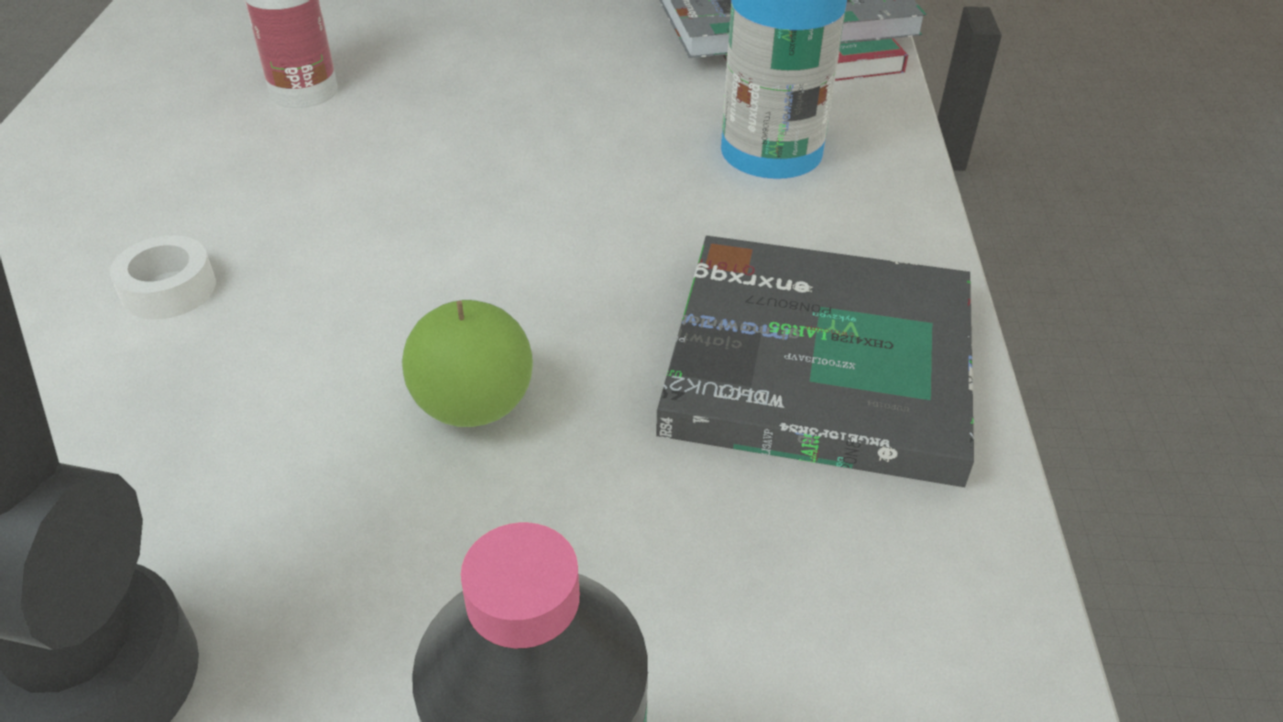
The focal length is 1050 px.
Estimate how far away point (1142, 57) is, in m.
2.386
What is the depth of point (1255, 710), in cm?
123.6
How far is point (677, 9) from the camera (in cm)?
77.2
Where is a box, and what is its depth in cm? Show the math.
Location: (825, 361)
Endpoints: (679, 331), (972, 380)
Apparent size = sqrt((972 - 679)**2 + (380 - 331)**2) = 297 px
Physical size ~ 14.6 cm
Depth = focal length * physical size / apparent size = 1050 * 14.6 / 297 = 51.6 cm
